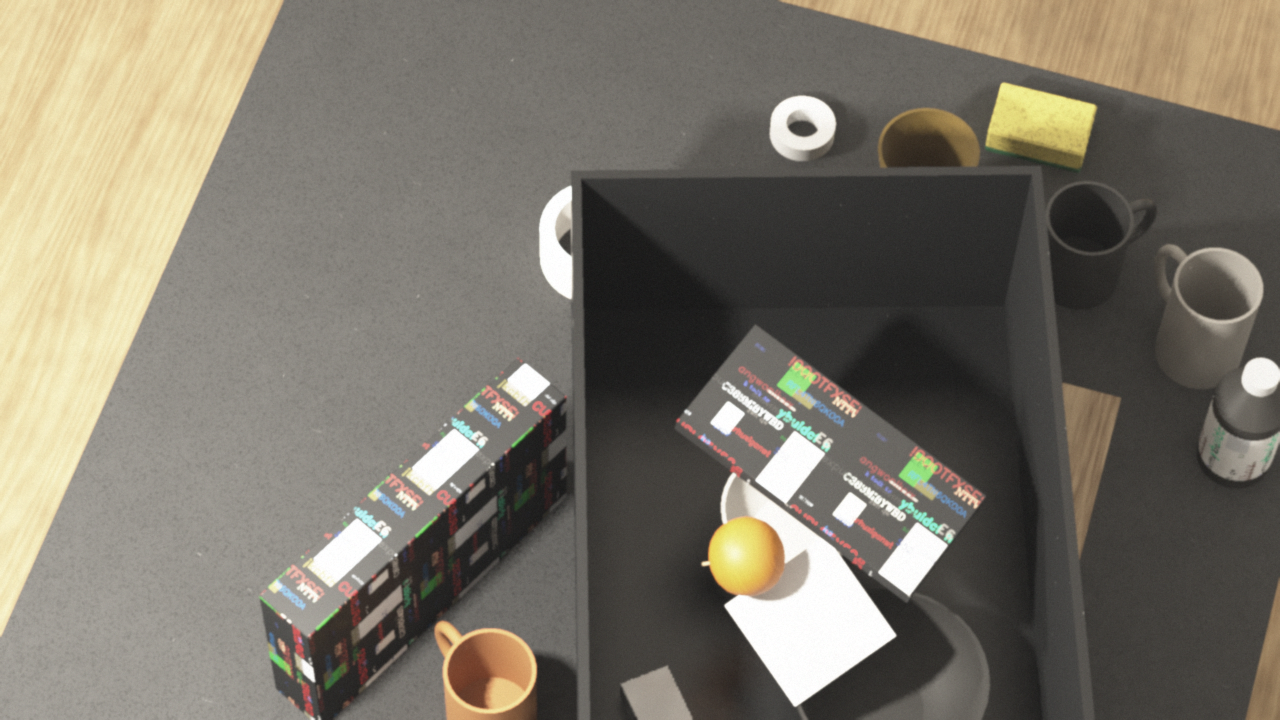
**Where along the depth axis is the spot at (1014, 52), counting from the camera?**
4.24 m

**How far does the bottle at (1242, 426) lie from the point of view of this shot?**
2.93 m

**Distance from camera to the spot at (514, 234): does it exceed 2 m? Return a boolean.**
true

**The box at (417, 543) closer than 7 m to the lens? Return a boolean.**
true

